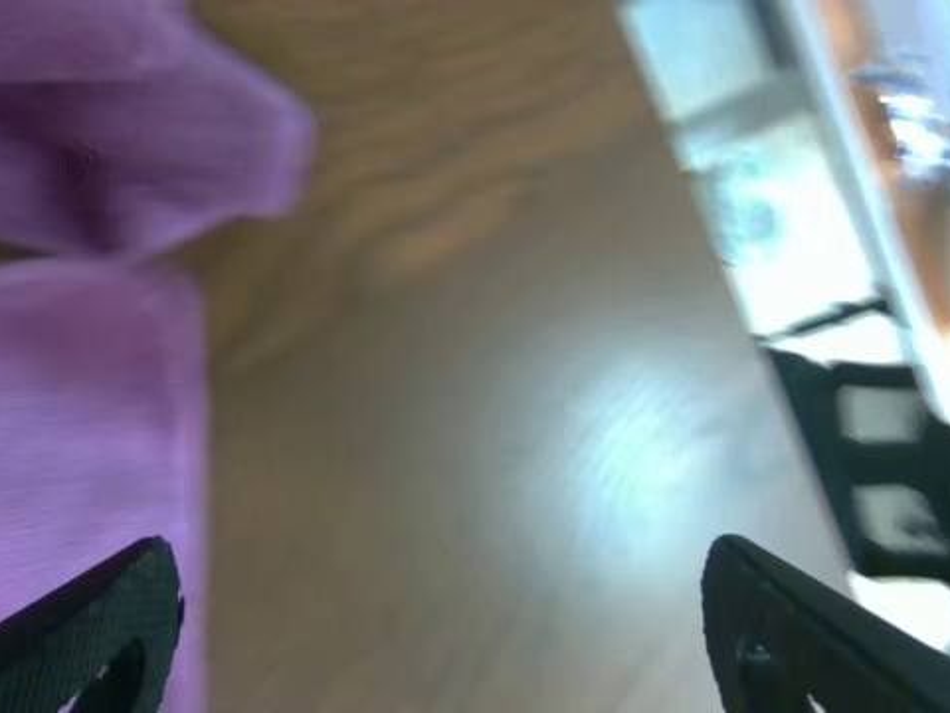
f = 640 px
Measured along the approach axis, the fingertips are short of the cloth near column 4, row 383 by 9.1 centimeters.
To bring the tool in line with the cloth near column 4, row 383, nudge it left.
